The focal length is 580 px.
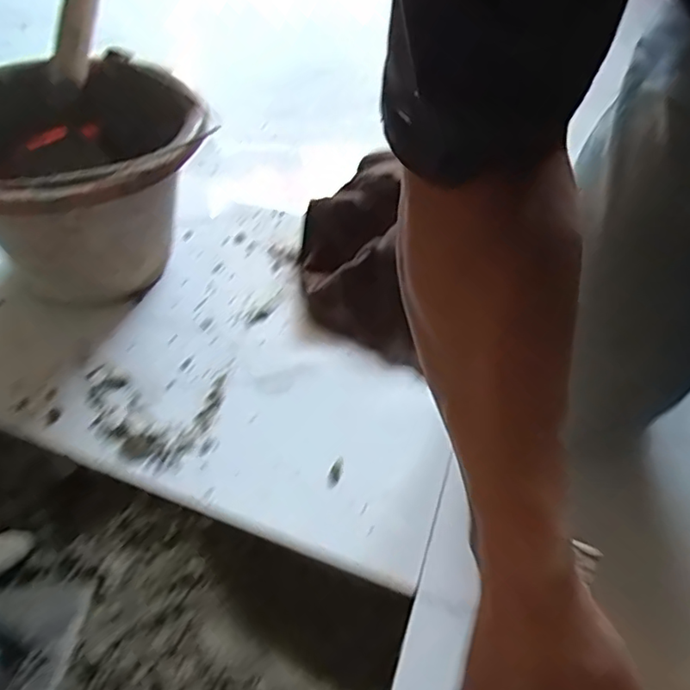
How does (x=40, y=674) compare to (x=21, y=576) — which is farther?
(x=21, y=576)

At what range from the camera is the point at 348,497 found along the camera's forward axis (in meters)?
0.439

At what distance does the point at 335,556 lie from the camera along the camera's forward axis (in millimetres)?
410

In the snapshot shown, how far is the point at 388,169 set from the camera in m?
0.603

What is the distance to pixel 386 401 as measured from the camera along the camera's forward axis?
50.2 centimetres

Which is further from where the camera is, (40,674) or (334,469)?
(334,469)

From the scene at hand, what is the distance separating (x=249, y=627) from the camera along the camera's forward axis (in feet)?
1.315

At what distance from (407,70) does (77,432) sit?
14.49 inches

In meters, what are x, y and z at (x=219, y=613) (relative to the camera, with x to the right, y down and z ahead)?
(-0.088, 0.186, 0.398)

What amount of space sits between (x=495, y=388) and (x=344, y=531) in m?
0.211

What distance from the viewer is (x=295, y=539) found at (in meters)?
0.417

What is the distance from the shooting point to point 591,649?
23.3 centimetres

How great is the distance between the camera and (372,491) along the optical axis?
0.444 m

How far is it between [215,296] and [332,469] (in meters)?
0.227

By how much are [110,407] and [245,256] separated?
0.231m

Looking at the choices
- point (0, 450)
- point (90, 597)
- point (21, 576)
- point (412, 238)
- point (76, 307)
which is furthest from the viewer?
point (76, 307)

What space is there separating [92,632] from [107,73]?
1.702 ft

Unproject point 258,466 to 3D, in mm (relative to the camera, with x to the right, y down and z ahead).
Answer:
(-68, 95, 450)

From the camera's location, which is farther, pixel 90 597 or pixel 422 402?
pixel 422 402

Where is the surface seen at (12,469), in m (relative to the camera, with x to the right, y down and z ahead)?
(-0.262, 0.099, 0.437)

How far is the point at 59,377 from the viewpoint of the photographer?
1.621 feet

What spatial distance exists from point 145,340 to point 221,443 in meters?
0.139

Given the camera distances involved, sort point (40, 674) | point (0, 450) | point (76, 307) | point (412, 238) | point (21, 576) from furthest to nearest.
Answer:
point (76, 307) → point (0, 450) → point (21, 576) → point (40, 674) → point (412, 238)
